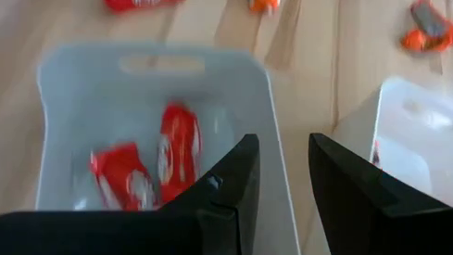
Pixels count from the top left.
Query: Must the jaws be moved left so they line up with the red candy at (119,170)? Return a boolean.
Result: True
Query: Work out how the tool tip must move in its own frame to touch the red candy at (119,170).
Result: Left: 111 millimetres, then down: 65 millimetres, then forward: 83 millimetres
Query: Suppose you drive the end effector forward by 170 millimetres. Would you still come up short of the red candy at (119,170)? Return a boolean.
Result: False
